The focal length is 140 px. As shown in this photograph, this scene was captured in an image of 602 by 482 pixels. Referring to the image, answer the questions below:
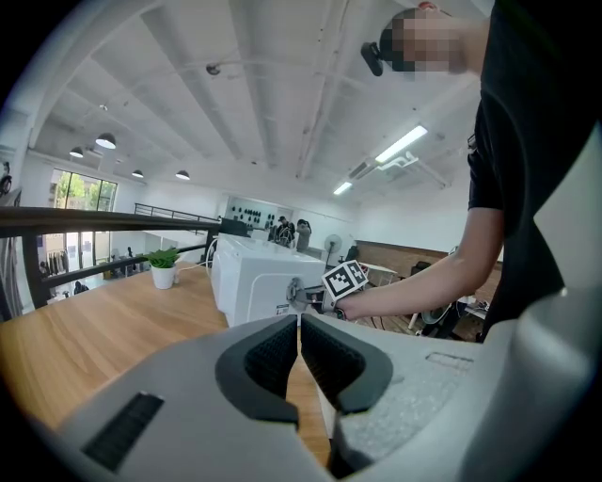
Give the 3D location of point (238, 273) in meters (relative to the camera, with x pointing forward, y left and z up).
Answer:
(0.315, 0.145, -0.074)

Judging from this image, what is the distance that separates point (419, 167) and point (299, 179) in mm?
4091

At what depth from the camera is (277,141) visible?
11.549ft

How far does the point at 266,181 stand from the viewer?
514.6 centimetres

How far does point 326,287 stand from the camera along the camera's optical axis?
12.56 inches

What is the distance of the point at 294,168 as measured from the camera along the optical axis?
479.0cm

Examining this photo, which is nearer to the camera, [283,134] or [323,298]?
[323,298]

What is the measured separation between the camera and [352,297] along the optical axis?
30.2cm

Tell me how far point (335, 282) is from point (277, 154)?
4937mm

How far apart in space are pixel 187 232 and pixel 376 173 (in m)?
6.409

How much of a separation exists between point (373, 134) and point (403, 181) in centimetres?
169.7

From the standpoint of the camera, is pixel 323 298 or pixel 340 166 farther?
pixel 340 166

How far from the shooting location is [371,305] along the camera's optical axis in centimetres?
27.8

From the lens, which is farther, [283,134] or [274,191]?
[274,191]

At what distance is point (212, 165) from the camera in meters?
4.725

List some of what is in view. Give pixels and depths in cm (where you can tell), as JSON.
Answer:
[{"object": "small potted plant", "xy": [164, 266]}, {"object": "microwave", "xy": [254, 277], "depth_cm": 33.9}]

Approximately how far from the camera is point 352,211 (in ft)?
18.231

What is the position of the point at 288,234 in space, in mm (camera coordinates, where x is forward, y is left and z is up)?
(2645, 222, 135)
